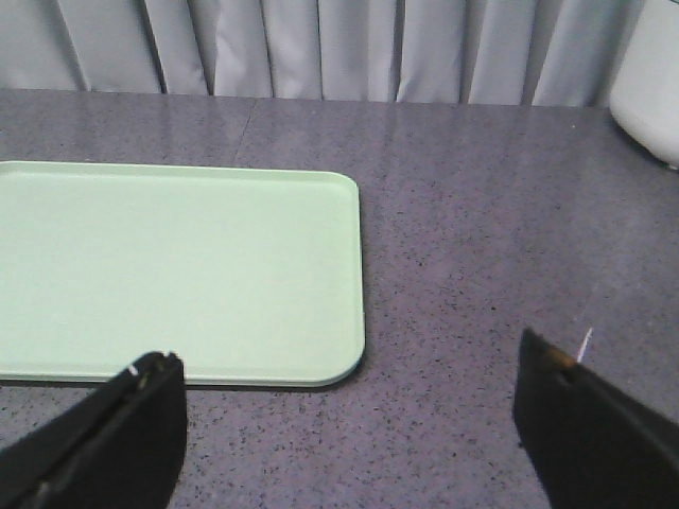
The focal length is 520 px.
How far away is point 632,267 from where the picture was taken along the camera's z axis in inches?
17.37

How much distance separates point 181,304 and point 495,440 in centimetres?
23.1

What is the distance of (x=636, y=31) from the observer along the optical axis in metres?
0.595

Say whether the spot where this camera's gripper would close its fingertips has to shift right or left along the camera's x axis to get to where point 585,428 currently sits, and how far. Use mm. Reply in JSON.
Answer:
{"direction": "right", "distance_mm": 38}

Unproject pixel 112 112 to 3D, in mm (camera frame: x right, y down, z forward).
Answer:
(-280, -162, 661)

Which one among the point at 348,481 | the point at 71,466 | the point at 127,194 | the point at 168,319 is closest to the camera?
the point at 71,466

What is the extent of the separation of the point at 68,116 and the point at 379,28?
1.319 ft

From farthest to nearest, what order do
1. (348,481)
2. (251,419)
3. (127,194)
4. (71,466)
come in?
(127,194) → (251,419) → (348,481) → (71,466)

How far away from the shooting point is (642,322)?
1.270ft

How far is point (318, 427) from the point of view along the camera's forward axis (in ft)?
1.011

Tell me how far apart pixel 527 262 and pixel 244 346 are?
0.246 m

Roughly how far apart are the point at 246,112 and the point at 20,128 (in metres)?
0.263

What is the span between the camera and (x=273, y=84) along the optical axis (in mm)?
721

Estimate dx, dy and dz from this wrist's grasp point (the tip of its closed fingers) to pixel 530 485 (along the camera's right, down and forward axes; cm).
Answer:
(10.2, 9.9, 16.8)

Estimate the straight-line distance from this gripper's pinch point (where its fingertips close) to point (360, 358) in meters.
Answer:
0.238

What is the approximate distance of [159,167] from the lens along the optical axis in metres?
0.524

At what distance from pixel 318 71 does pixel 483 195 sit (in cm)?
30.6

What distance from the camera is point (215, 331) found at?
14.33 inches

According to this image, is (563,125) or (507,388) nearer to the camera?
(507,388)

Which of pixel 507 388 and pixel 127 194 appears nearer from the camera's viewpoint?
pixel 507 388

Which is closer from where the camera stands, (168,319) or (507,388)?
(507,388)

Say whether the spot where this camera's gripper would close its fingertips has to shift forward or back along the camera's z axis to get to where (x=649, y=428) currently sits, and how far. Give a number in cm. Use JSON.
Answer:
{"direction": "back", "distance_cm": 3.9}

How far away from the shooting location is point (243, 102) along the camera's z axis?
70.7cm

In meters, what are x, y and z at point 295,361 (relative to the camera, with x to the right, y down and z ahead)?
(-0.027, 0.078, 0.344)

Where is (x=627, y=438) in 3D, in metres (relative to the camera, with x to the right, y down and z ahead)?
(0.042, 0.028, 0.075)

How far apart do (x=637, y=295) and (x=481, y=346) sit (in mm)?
146

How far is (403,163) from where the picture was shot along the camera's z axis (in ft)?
1.899
